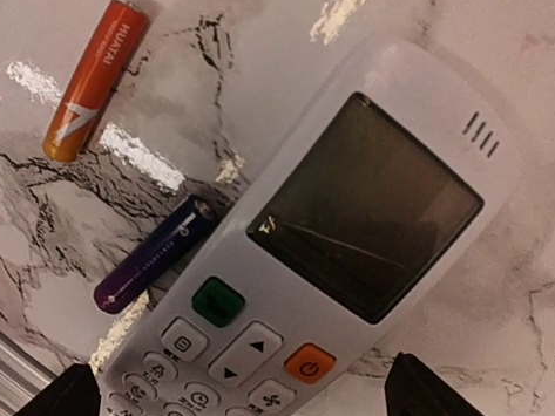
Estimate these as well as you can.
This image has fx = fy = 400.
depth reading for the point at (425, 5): 8.4 cm.
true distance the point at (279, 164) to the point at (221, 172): 2.6 cm.
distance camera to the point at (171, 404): 9.7 cm.
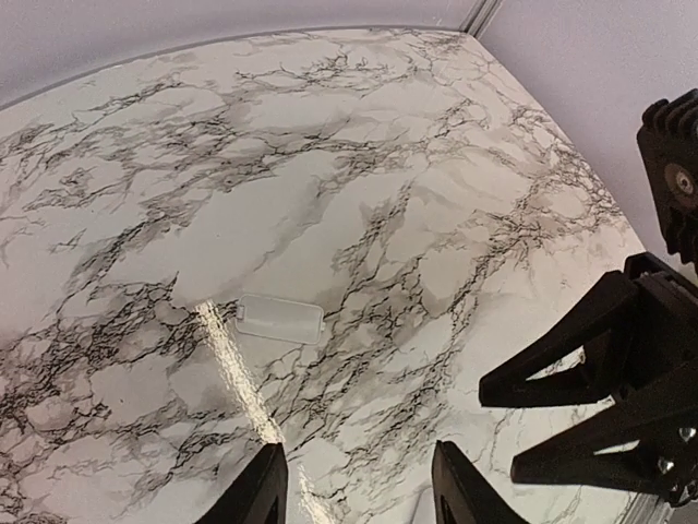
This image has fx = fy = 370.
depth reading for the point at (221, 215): 27.5 cm.
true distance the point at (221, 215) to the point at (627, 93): 60.9 cm.
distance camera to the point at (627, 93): 43.0 cm.
